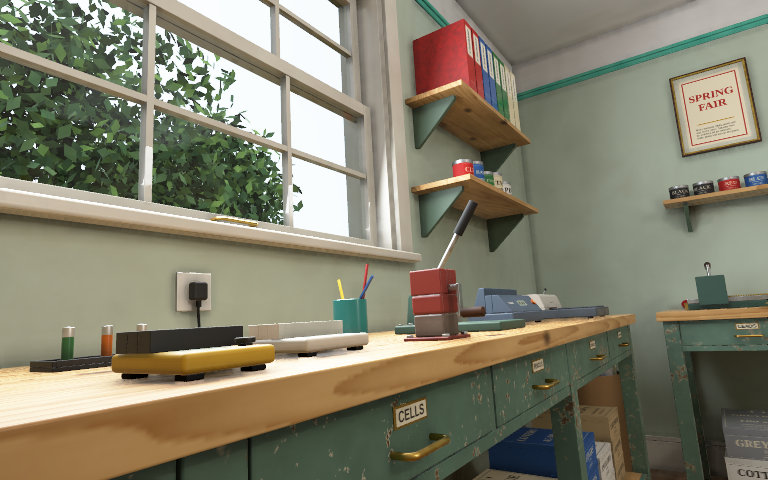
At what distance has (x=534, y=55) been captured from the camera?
127.04 inches

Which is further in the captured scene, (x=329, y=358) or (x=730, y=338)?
(x=730, y=338)

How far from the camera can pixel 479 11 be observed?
107.18 inches

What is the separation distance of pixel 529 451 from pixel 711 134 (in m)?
2.137

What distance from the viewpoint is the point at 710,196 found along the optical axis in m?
2.448

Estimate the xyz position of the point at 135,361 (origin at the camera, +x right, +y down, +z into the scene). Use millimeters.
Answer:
(-222, 109, 421)

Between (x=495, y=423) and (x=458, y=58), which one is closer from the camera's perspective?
(x=495, y=423)

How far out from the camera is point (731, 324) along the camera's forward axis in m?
1.965

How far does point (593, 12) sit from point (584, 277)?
158.7 centimetres

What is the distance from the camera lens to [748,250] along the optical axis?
2.478 metres

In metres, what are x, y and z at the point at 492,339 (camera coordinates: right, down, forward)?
(0.174, 0.160, 0.756)

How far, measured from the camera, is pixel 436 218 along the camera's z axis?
1.885m

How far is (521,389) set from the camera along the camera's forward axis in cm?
90.0

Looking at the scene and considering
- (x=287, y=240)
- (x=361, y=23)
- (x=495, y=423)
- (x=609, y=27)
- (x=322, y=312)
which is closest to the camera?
(x=495, y=423)

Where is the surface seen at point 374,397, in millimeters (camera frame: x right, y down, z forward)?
(-10, 161, 482)

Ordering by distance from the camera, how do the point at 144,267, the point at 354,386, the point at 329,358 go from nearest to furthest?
1. the point at 354,386
2. the point at 329,358
3. the point at 144,267

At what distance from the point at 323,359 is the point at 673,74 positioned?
9.991ft

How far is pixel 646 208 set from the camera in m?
2.770

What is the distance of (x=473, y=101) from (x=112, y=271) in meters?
1.535

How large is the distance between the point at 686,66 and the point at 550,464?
243.7cm

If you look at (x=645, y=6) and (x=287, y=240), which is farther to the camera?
(x=645, y=6)

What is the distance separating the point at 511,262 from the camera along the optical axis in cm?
276.6

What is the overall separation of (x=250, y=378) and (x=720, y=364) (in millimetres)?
2885
